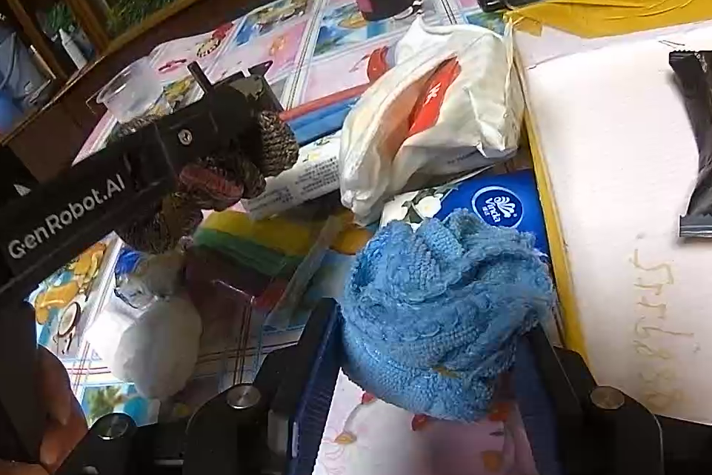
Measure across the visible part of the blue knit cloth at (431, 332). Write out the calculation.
Actual span ≈ 5.4 cm
Edge pixels: (401, 406), (480, 218)
Apparent span = √((480 - 401)² + (406 - 218)²) = 204 px
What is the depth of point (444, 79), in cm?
18.3
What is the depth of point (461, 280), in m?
0.105
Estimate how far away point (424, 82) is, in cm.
19.1
